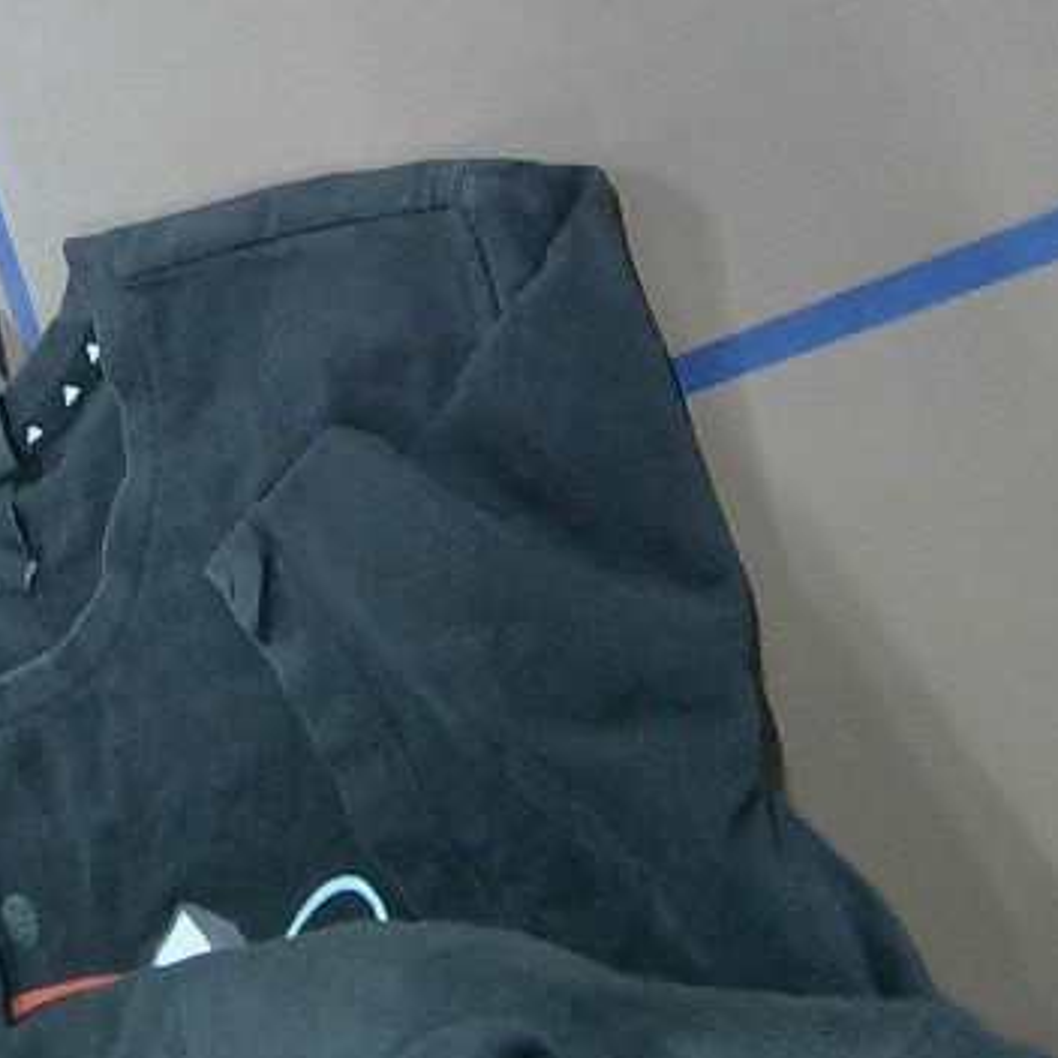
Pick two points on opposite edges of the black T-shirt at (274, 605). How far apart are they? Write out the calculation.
True size ≈ 20.8 cm
Opposite edges: (231, 202), (307, 907)
Size in the image = sqrt((307 - 231)^2 + (907 - 202)^2) = 709 px
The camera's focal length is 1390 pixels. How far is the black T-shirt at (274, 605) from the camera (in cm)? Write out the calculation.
Depth = focal length * true size / size in the image = 1390 * 20.8 / 709 = 40.8 cm
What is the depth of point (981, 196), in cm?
29.4
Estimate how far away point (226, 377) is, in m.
0.408
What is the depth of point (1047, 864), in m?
0.298
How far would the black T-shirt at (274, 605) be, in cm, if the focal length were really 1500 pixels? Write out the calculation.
Depth = focal length * true size / size in the image = 1500 * 20.8 / 709 = 44.0 cm
